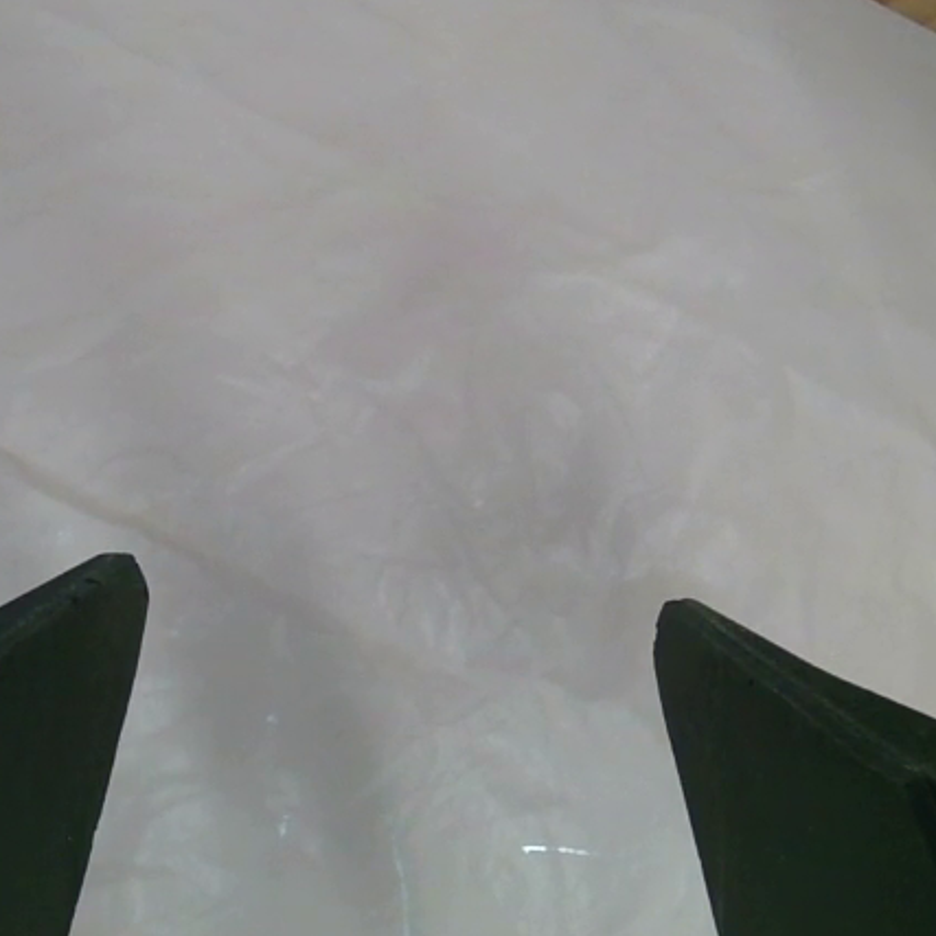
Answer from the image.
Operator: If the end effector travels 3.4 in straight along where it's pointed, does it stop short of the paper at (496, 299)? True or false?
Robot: true
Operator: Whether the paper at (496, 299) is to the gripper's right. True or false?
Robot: true
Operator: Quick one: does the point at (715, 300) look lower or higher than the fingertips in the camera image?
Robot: higher
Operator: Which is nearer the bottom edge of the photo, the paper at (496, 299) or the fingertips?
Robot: the fingertips
